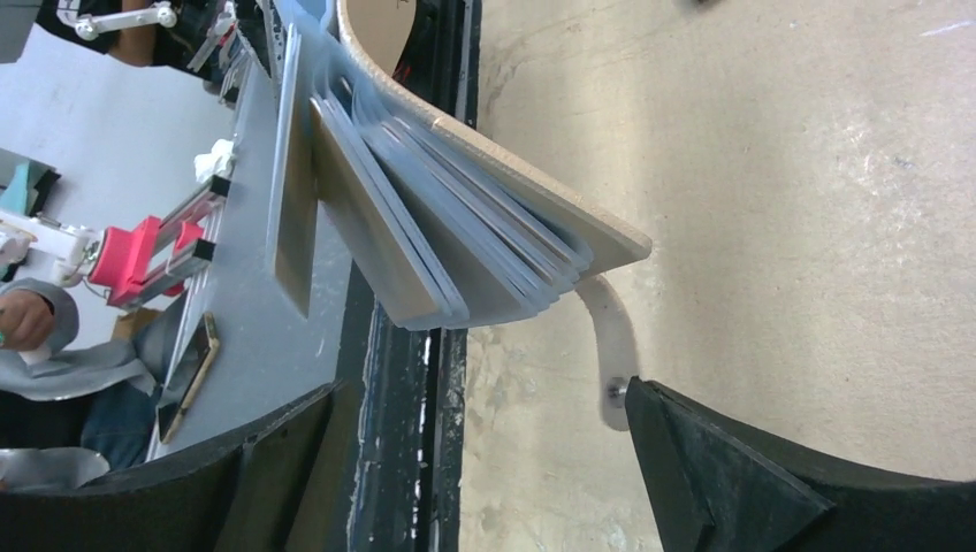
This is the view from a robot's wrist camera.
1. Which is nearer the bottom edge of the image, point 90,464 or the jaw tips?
Point 90,464.
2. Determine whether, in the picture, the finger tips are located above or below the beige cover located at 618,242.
Below.
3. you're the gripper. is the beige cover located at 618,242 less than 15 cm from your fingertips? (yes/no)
Yes.
